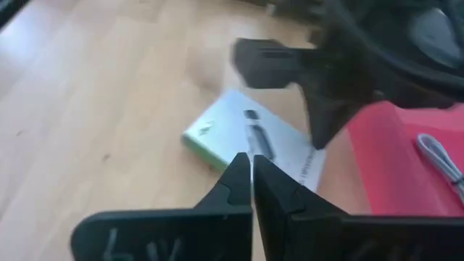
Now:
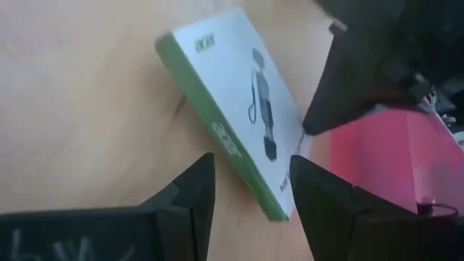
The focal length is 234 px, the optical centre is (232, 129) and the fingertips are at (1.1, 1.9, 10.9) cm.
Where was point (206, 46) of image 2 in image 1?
[207, 129]
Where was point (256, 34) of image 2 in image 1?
[249, 100]
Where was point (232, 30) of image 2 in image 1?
[224, 107]
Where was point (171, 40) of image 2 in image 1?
[185, 136]
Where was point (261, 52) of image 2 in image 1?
[255, 110]
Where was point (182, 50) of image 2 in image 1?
[193, 137]
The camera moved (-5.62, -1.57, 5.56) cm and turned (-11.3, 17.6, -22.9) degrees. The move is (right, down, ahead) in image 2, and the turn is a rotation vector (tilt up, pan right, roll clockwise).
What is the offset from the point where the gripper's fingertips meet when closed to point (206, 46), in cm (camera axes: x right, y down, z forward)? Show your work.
Same point in image 1: (207, 129)
Lens distortion: small
Without the rotation = (207, 129) rotated by (11.3, -17.6, 22.9) degrees = (142, 55)
Parallax in x = 142 - 206 = -64 px
Pixels from centre = 142 - 232 = -90 px
Depth = (focal length * move right - pixels from centre * move ahead) / parallax = (234 * (-5.62) - (-90) * 5.56) / (-64) = (-1315.08 - (-500.4)) / (-64) = -814.68 / (-64) = 12.7 cm
Right of the camera = (x - centre x) * depth / focal length = (206 - 232) * 12.7 / 234 = -1.4 cm
Down from the camera = (y - centre y) * depth / focal length = (46 - 129) * 12.7 / 234 = -4.5 cm
Offset = (right, down, depth) - fingertips = (-1.4, -4.5, 12.7) - (1.1, 1.9, 10.9) = (-2.5, -6.4, 1.8) cm
If I closed now, would that point be between the fingertips? no
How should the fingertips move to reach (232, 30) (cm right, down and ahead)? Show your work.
Same point in image 1: (224, 107)
Lens distortion: small
Without the rotation = (224, 107) rotated by (11.3, -17.6, 22.9) degrees = (169, 41)
Parallax in x = 169 - 232 = -63 px
Pixels from centre = 169 - 232 = -63 px
Depth = (focal length * move right - pixels from centre * move ahead) / parallax = (234 * (-5.62) - (-63) * 5.56) / (-63) = (-1315.08 - (-350.28)) / (-63) = -964.8 / (-63) = 15.3 cm
Right of the camera = (x - centre x) * depth / focal length = (232 - 232) * 15.3 / 234 = 0.0 cm
Down from the camera = (y - centre y) * depth / focal length = (30 - 129) * 15.3 / 234 = -6.5 cm
Offset = (right, down, depth) - fingertips = (0.0, -6.5, 15.3) - (1.1, 1.9, 10.9) = (-1.1, -8.4, 4.4) cm
If I closed now, would that point be between the fingertips? no
